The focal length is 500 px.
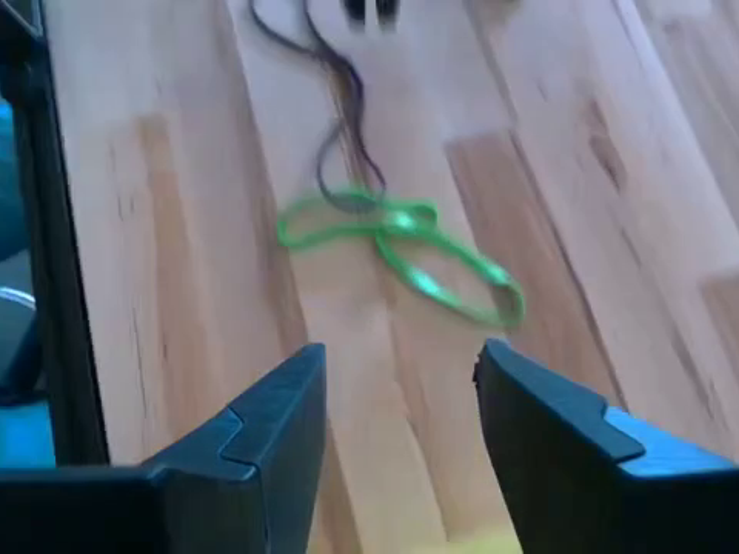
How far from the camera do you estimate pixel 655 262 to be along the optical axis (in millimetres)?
245

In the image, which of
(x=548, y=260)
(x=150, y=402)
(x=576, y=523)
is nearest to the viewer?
(x=576, y=523)

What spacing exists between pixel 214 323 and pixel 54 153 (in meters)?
0.12

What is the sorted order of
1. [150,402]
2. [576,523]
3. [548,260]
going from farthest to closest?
[548,260]
[150,402]
[576,523]

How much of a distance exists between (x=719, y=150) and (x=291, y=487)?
28.8 cm

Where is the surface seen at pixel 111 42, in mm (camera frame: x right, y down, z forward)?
(-136, -123, 258)

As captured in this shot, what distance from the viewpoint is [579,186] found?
252 millimetres

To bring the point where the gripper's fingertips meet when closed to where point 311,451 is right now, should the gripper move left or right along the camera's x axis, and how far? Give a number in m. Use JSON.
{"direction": "left", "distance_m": 0.019}

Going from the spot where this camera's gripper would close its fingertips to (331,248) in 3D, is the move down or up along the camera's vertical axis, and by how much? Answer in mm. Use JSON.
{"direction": "up", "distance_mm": 32}

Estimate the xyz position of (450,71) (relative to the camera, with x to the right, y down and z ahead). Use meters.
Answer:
(0.042, -0.109, 0.264)

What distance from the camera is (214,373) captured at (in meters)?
0.22

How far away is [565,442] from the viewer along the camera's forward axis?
0.07 meters

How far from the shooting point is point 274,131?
250mm

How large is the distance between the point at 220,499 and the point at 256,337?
0.18m

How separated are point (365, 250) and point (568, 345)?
104mm

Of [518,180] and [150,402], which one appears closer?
[150,402]

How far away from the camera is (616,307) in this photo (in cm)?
23.9

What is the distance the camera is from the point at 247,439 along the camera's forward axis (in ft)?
0.21

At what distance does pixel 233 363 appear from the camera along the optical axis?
0.22 metres

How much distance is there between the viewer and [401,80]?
0.856ft

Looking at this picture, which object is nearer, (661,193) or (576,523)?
(576,523)

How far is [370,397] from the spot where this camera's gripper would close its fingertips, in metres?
0.12

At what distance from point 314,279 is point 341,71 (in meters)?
0.11

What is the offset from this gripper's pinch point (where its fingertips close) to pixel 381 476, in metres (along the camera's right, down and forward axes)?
(-0.004, 0.067, 0.106)

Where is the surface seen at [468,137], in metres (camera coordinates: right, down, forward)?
(0.050, -0.071, 0.255)

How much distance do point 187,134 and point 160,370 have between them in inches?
4.57
